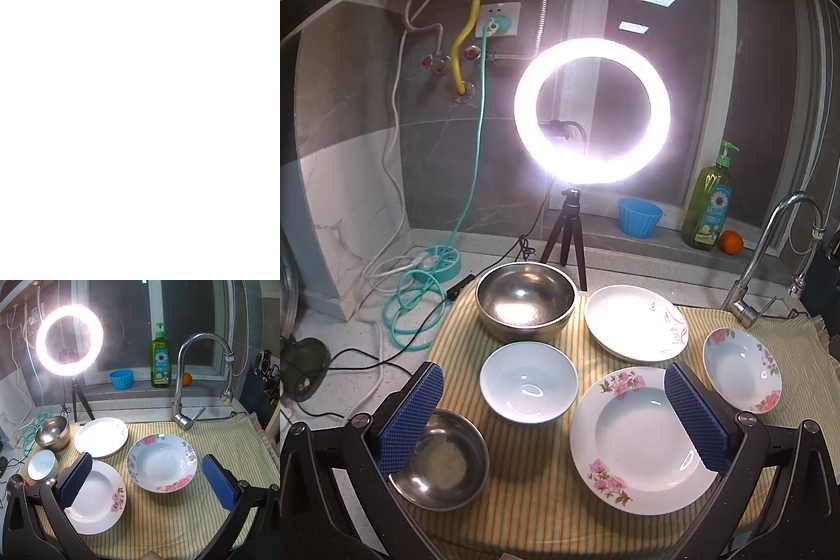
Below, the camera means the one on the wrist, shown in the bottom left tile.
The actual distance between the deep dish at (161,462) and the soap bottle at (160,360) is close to thirty-nine centimetres.
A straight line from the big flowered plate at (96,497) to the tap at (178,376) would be forty centimetres long.
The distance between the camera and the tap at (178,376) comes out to thirty-seven centimetres.
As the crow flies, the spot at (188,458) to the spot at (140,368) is fifty centimetres.
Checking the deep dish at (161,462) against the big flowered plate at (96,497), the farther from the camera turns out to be the deep dish.
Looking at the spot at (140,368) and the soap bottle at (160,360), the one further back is the spot at (140,368).
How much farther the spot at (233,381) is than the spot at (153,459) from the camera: nineteen centimetres.
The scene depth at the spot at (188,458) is thirty-two centimetres.
